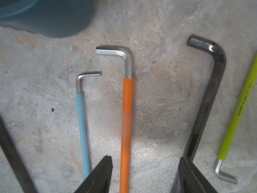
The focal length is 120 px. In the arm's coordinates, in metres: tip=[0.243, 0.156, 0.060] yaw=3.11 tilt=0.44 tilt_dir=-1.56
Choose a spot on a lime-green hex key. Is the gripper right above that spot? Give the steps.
Lime-green hex key: at (241, 110)
Where the gripper would land: (146, 136)
Error right in the image ≈ 0.108 m
Error up in the image ≈ 0.032 m
Image right, in the arm's axes = (cos(yaw), sin(yaw)) = (cos(3.11), sin(3.11)) = (-1.000, 0.032)
Image up, in the arm's axes = (-sin(yaw), cos(yaw)) = (-0.032, -1.000)
Move = error right * image right + error up * image up = 0.108 * (-1.000, 0.032) + 0.032 * (-0.032, -1.000) = (-0.109, -0.029) m
Goal = tip + move = (0.243, 0.156) + (-0.109, -0.029) = (0.134, 0.127) m
Length of the move = sqrt((-0.109)^2 + (-0.029)^2) = 0.113 m
Lined up (within 0.02 m)? 0.113 >= 0.02, so no
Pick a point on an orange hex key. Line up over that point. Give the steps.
Orange hex key: at (126, 120)
Where the gripper would land: (146, 136)
Error right in the image ≈ -0.023 m
Error up in the image ≈ 0.020 m
Image right, in the arm's axes = (cos(yaw), sin(yaw)) = (cos(3.11), sin(3.11)) = (-1.000, 0.032)
Image up, in the arm's axes = (-sin(yaw), cos(yaw)) = (-0.032, -1.000)
Move = error right * image right + error up * image up = -0.023 * (-1.000, 0.032) + 0.020 * (-0.032, -1.000) = (0.022, -0.021) m
Goal = tip + move = (0.243, 0.156) + (0.022, -0.021) = (0.265, 0.135) m
Length of the move = sqrt(0.022^2 + (-0.021)^2) = 0.030 m
Already lined up (within 0.02 m)? 0.030 >= 0.02, so no
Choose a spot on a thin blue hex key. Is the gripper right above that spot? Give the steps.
Thin blue hex key: at (81, 120)
Where the gripper would land: (146, 136)
Error right in the image ≈ -0.078 m
Error up in the image ≈ 0.019 m
Image right, in the arm's axes = (cos(yaw), sin(yaw)) = (cos(3.11), sin(3.11)) = (-1.000, 0.032)
Image up, in the arm's axes = (-sin(yaw), cos(yaw)) = (-0.032, -1.000)
Move = error right * image right + error up * image up = -0.078 * (-1.000, 0.032) + 0.019 * (-0.032, -1.000) = (0.077, -0.021) m
Goal = tip + move = (0.243, 0.156) + (0.077, -0.021) = (0.320, 0.135) m
Length of the move = sqrt(0.077^2 + (-0.021)^2) = 0.080 m
Lined up (within 0.02 m)? 0.080 >= 0.02, so no
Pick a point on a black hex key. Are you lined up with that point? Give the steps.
Black hex key: at (209, 99)
Where the gripper would land: (146, 136)
Error right in the image ≈ 0.072 m
Error up in the image ≈ 0.044 m
Image right, in the arm's axes = (cos(yaw), sin(yaw)) = (cos(3.11), sin(3.11)) = (-1.000, 0.032)
Image up, in the arm's axes = (-sin(yaw), cos(yaw)) = (-0.032, -1.000)
Move = error right * image right + error up * image up = 0.072 * (-1.000, 0.032) + 0.044 * (-0.032, -1.000) = (-0.073, -0.042) m
Goal = tip + move = (0.243, 0.156) + (-0.073, -0.042) = (0.170, 0.114) m
Length of the move = sqrt((-0.073)^2 + (-0.042)^2) = 0.084 m
Lined up (within 0.02 m)? 0.084 >= 0.02, so no
